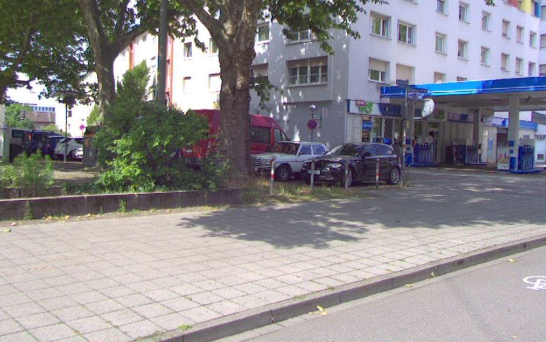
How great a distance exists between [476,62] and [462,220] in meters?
36.8

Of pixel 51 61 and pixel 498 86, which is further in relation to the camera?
pixel 51 61

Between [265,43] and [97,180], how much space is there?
2802 centimetres

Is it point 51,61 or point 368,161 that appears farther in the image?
point 51,61

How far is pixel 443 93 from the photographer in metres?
33.3

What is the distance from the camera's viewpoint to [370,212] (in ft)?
36.5

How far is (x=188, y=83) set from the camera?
146 feet

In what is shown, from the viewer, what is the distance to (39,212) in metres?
8.24

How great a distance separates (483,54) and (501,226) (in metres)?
38.2

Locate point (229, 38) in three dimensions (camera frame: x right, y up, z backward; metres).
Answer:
(-1.22, 3.55, -14.79)

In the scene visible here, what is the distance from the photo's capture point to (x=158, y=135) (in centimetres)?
1015

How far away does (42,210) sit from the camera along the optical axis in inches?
326

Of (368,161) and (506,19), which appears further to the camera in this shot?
(506,19)

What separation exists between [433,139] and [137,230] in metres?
33.0

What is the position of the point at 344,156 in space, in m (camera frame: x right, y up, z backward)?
(2.27, 0.47, -17.54)

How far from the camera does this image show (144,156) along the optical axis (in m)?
11.1

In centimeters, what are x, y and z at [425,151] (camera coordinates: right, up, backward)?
(1014, 128, -3728)

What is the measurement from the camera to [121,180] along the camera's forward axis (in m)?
10.1

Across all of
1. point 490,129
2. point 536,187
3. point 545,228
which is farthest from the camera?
point 490,129

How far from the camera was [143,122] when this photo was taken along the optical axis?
37.5 ft

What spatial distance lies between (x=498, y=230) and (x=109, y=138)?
742 cm

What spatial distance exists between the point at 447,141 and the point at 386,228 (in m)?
34.2

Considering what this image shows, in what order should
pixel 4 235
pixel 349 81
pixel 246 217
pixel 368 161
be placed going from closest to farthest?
pixel 4 235, pixel 246 217, pixel 368 161, pixel 349 81
